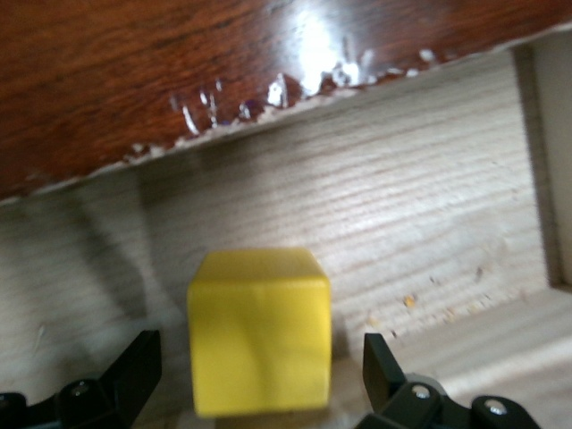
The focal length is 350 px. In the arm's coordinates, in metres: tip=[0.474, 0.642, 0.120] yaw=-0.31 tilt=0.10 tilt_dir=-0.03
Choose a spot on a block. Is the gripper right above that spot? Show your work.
Block: pixel (260, 330)
Where the gripper would land: (265, 341)
Gap right in the image ≈ -0.004 m
Gap up in the image ≈ 0.024 m
Image right, in the arm's axes = (cos(yaw), sin(yaw)) = (cos(-0.31), sin(-0.31)) = (0.952, -0.305)
Image up, in the arm's axes = (-sin(yaw), cos(yaw)) = (0.305, 0.952)
Move = gap right × image right + gap up × image up = -0.004 × (0.952, -0.305) + 0.024 × (0.305, 0.952) = (0.004, 0.024) m
Target = tip + move = (0.474, 0.642) + (0.004, 0.024) = (0.478, 0.666) m
Length of the move = √(0.004² + 0.024²) = 0.024 m
Lined up (within 0.02 m)? 0.024 ≥ 0.02, so no
